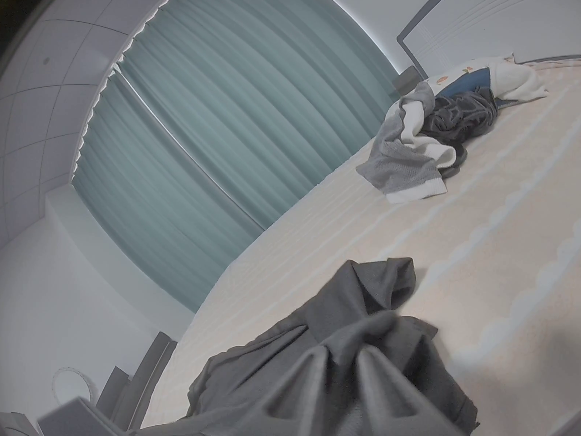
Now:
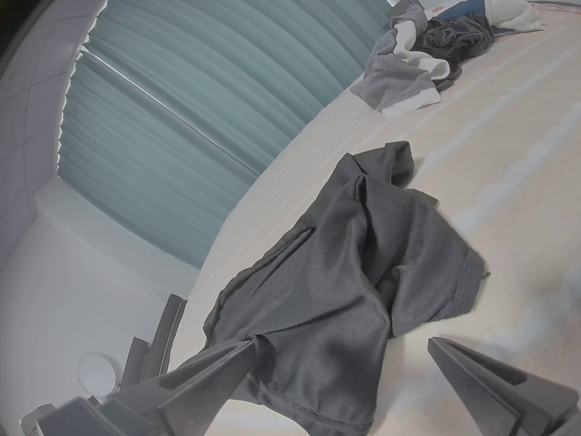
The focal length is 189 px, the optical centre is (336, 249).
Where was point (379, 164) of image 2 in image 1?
[379, 282]
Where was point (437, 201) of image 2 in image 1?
[436, 330]
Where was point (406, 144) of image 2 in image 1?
[409, 260]
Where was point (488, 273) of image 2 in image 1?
[478, 423]
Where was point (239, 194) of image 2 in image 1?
[242, 244]
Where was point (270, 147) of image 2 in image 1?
[275, 202]
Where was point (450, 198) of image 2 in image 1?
[450, 328]
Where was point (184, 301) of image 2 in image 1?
[172, 342]
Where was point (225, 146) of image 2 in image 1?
[234, 197]
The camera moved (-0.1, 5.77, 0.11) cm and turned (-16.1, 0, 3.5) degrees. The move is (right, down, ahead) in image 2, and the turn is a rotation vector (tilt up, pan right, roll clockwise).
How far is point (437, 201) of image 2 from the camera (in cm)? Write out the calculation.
Same point in image 1: (436, 330)
Lens distortion: too large to triangulate
Depth ≈ 13.8 cm
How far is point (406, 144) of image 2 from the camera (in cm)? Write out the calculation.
Same point in image 1: (409, 260)
Lens distortion: too large to triangulate
Depth ≈ 15.3 cm
